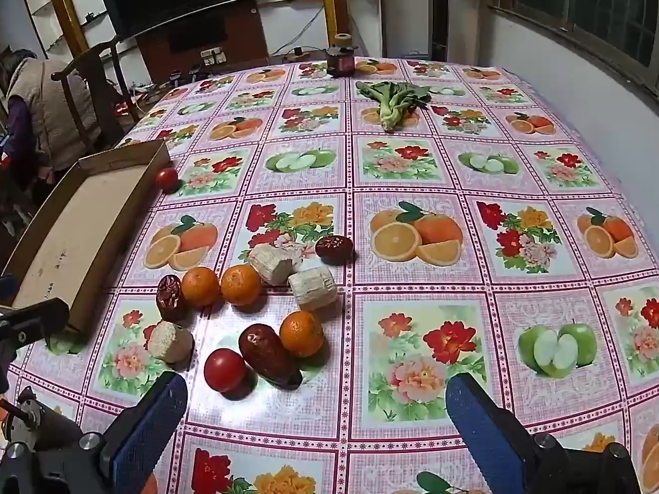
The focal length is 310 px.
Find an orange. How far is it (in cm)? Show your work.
Pixel: (240, 286)
Edge pixels: (234, 265), (247, 305)
Span in the image = sqrt((247 - 234)^2 + (305 - 265)^2) = 42 px
Physical span ≈ 3.4 cm
Distance from the camera = focal length * physical span / span in the image = 310 * 3.4 / 42 = 25.1 cm
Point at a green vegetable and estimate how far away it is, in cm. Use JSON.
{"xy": [398, 99], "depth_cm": 40.7}
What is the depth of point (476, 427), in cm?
8.2
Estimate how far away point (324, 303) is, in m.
0.235
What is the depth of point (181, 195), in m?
0.366
